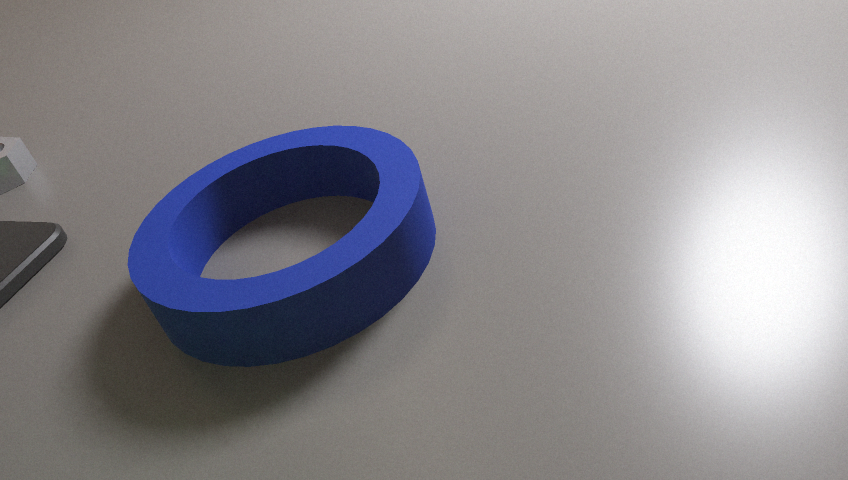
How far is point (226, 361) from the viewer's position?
0.744ft

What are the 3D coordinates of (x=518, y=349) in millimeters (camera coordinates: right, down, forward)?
(27, 31, 205)

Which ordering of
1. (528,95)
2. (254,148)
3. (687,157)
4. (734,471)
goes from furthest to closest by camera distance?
(528,95) > (254,148) > (687,157) > (734,471)

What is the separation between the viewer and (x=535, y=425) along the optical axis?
184 mm

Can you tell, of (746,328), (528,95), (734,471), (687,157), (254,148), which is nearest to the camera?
(734,471)

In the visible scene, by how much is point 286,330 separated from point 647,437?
10.6 centimetres

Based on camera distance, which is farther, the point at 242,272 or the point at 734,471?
the point at 242,272

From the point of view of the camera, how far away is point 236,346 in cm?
22.0

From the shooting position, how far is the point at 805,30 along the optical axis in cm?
30.8

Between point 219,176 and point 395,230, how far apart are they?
0.295 feet

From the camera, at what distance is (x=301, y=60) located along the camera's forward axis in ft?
1.36

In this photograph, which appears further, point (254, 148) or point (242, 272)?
point (254, 148)

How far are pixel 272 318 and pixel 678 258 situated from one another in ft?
0.40

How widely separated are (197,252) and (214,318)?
0.06m

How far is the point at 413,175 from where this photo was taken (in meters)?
0.24

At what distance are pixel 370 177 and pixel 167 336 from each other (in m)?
0.09

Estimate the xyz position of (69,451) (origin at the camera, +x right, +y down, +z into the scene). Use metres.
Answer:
(-0.105, 0.063, 0.215)

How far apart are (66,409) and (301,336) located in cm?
8.1

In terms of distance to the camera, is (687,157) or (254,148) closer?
(687,157)

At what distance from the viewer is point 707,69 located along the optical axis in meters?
0.30

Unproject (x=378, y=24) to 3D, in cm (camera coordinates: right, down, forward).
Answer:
(-2.7, -12.8, 43.1)

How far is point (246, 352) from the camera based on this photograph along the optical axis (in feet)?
0.73

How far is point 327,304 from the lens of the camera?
0.22m
